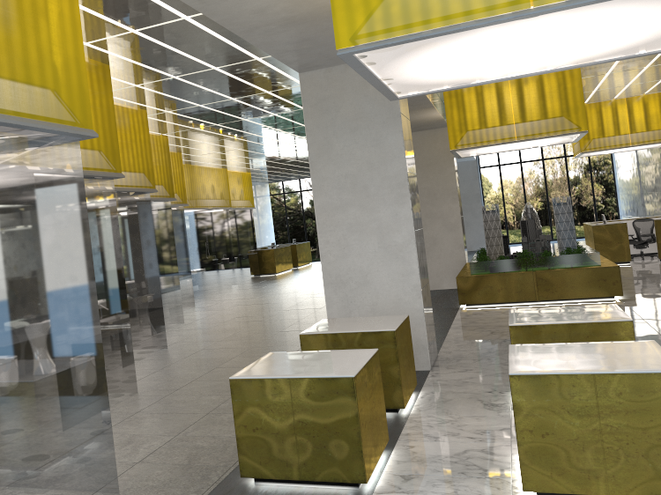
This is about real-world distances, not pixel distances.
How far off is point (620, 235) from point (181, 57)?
2162cm

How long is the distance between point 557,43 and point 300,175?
43125mm

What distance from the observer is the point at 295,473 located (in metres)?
7.85

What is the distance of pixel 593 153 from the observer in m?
32.6

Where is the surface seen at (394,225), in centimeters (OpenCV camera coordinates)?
(102, -39, 1362)

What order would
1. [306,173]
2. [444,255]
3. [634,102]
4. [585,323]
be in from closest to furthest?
[585,323], [444,255], [634,102], [306,173]

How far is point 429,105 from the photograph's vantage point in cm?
2076

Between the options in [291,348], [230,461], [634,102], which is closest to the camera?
[230,461]

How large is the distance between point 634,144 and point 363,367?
82.4 ft

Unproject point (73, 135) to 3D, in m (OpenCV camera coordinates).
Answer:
(-2.59, -1.17, 7.41)

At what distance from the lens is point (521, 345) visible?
877cm

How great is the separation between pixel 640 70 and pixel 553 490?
19.3 m

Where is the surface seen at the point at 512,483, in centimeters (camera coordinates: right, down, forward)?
(163, 224, 794)

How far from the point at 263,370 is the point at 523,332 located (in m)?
3.64

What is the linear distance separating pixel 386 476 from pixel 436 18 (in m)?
4.52

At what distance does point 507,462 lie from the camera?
8578mm

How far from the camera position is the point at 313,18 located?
33.5ft

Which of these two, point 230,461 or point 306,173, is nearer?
point 230,461

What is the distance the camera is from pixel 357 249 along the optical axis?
1376 cm

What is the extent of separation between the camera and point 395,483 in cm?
802

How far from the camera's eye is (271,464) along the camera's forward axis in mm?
7901

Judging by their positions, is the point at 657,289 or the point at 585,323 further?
the point at 657,289

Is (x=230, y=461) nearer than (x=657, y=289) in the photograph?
Yes
